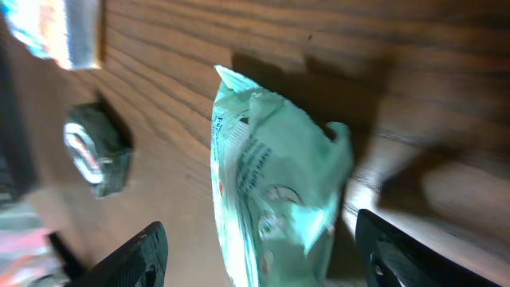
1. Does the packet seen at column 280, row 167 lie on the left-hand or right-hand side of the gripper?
right
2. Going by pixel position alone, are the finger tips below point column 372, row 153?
yes
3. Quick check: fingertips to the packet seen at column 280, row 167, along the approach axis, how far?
0.008 metres
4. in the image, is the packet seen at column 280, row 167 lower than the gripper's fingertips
no
